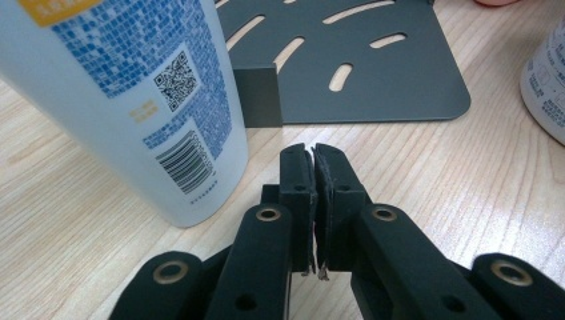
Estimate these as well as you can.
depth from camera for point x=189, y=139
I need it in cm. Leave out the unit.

9.4

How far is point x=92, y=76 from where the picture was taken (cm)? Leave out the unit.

6.2

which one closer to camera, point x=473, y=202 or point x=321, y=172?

point x=321, y=172

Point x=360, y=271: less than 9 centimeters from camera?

yes

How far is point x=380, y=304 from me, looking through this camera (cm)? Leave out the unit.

6.3

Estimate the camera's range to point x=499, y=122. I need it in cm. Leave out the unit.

14.6

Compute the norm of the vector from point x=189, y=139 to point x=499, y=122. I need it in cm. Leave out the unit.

15.1

